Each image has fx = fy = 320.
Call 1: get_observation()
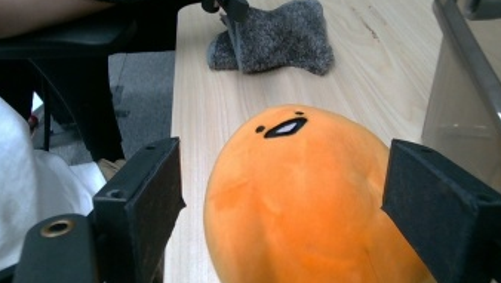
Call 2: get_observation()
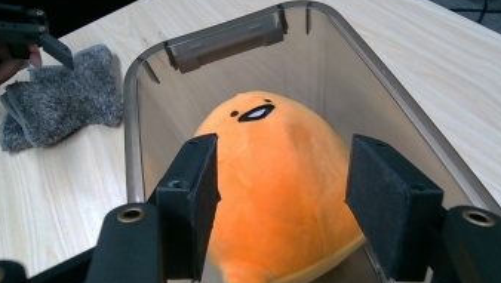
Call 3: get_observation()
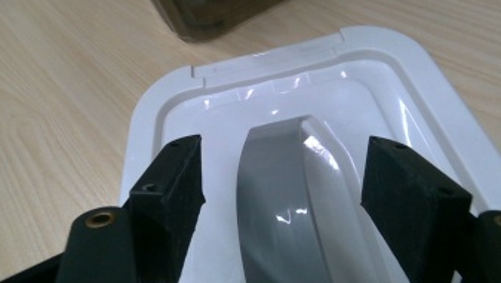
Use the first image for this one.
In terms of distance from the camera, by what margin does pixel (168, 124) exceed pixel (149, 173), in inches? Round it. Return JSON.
{"result_in": 49}
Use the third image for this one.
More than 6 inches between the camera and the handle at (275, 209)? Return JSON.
{"result": false}
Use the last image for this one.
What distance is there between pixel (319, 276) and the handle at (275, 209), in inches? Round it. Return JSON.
{"result_in": 1}
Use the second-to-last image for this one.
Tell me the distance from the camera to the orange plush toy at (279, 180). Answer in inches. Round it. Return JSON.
{"result_in": 7}
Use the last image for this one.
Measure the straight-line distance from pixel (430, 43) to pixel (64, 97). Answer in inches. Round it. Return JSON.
{"result_in": 9}
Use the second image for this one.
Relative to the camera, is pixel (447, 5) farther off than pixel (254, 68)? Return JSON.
{"result": true}
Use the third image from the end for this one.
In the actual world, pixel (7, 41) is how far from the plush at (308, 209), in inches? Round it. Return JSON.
{"result_in": 18}
